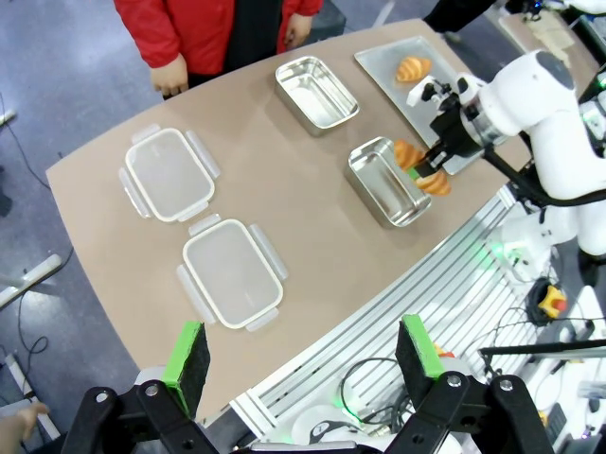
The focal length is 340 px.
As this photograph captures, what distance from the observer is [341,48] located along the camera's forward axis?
83.9 cm

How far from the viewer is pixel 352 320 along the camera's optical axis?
31.33 inches

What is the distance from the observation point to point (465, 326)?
859mm

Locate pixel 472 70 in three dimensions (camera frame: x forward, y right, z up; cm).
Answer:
(232.9, 136.6, 130.7)

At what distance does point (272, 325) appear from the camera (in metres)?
0.614

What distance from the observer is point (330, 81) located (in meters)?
0.742

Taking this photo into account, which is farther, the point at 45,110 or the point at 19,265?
the point at 45,110

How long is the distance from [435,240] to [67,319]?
1.528 metres

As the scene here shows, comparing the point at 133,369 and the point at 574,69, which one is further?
the point at 574,69

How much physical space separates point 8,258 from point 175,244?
1.390m

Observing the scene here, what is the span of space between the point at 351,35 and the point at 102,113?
1.391 meters

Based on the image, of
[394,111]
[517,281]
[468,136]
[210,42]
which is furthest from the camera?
[517,281]

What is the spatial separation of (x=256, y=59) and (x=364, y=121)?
1.069 feet

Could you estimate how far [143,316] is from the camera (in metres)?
0.565

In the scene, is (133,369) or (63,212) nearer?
(63,212)

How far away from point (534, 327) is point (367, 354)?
61.7cm

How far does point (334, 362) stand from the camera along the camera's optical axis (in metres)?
0.757

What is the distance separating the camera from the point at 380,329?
0.804 metres

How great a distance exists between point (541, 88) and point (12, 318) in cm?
201.5

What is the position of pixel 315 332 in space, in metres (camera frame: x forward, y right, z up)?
(0.628, 0.024, -0.189)

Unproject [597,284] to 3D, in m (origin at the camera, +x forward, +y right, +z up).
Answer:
(1.093, 1.288, -0.228)

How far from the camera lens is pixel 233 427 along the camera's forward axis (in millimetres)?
1253

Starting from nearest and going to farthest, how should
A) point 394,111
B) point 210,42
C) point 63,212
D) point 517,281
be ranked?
point 63,212 < point 210,42 < point 394,111 < point 517,281
